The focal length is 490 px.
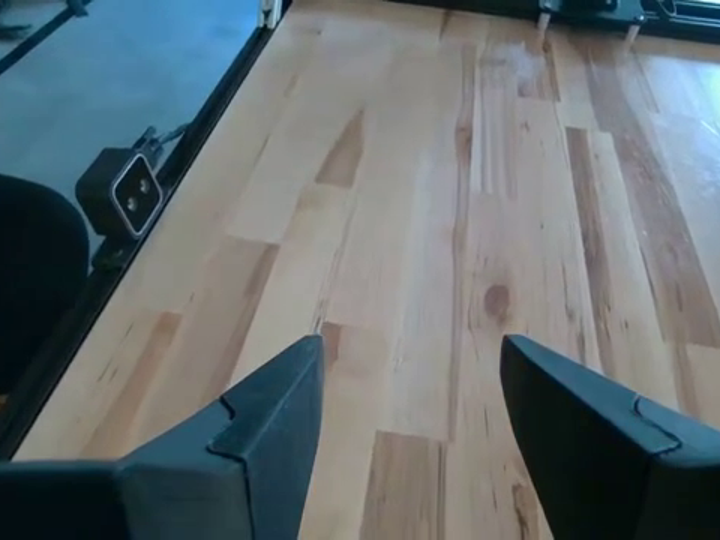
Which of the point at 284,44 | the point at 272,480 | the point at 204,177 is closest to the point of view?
the point at 272,480

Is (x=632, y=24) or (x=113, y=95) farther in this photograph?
(x=113, y=95)

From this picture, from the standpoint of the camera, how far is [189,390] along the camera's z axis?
0.928 ft

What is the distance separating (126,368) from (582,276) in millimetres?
308

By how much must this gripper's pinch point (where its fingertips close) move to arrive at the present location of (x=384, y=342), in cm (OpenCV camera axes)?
(0.2, 2.7, 19.8)

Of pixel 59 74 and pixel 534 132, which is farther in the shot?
pixel 59 74

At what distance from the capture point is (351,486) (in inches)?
9.94

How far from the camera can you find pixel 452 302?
327mm

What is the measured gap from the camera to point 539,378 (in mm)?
85

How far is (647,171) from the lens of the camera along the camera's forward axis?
1.384 feet

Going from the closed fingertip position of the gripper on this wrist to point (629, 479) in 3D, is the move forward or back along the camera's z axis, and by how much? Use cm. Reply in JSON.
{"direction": "back", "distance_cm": 4.8}

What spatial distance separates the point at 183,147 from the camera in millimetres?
418

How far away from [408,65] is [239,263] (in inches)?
12.15

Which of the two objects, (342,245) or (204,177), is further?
(204,177)

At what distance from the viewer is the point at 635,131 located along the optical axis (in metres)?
0.458

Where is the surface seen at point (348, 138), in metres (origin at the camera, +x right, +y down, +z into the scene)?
(-0.010, -0.117, 0.435)

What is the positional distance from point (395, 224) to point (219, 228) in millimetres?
131

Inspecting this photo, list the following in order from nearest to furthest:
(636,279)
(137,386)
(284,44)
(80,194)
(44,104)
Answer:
(137,386) → (80,194) → (636,279) → (284,44) → (44,104)

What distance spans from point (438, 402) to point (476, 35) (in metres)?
0.463

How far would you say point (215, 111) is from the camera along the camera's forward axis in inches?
17.83

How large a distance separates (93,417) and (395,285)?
19.6 centimetres

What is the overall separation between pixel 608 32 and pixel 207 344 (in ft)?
1.952

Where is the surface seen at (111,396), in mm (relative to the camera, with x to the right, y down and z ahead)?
(-141, 72, 279)

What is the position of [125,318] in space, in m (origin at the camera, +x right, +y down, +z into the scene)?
(-0.148, 0.031, 0.311)

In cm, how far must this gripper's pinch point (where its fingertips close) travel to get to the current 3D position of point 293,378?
3.7

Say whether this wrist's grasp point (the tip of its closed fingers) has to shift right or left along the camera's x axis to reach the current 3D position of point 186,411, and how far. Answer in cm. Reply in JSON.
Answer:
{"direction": "left", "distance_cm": 11.1}

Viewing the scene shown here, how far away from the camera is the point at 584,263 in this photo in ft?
1.157
